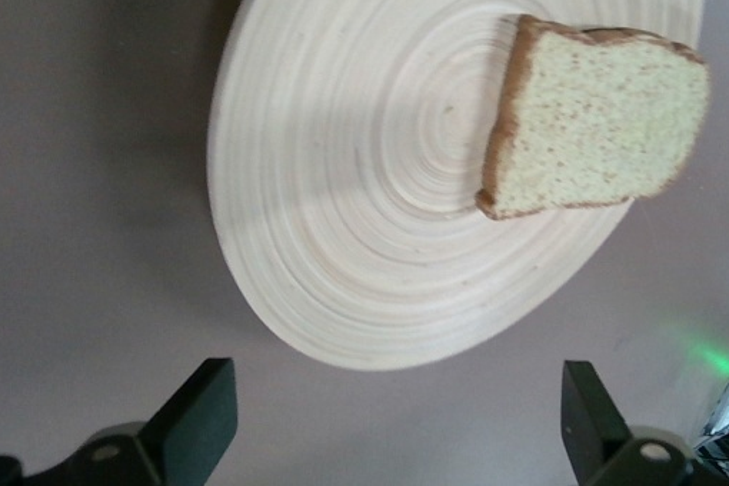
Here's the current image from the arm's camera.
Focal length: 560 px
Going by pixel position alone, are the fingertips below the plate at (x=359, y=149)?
Yes.
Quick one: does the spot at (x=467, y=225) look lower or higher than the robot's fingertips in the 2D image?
Higher.
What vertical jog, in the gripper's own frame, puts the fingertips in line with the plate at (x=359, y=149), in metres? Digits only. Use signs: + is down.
-0.069
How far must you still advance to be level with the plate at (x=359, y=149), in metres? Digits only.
0.109
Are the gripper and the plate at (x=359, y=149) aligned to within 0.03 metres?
No.
